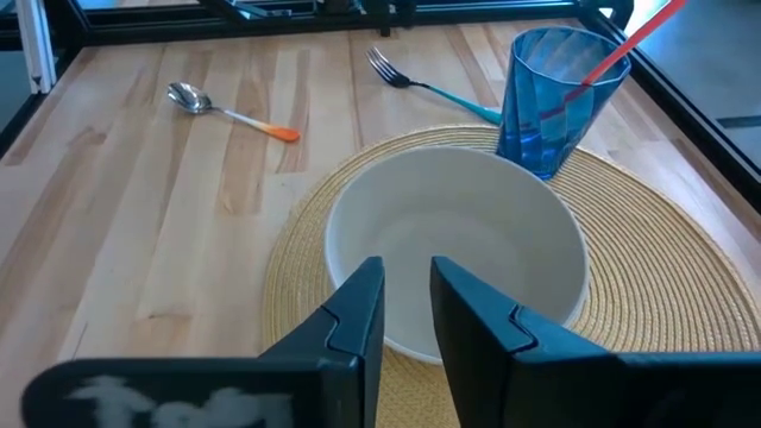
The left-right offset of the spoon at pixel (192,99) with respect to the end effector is 9 in left.
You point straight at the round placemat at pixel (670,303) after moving 8 in right and 4 in down.
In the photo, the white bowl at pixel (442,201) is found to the right of the gripper.
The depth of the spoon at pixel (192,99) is 17 in.
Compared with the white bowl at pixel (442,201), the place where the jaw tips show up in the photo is lower.
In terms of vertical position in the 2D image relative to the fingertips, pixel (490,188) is further up.
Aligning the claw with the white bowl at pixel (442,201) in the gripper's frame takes 2 in right and 2 in down.
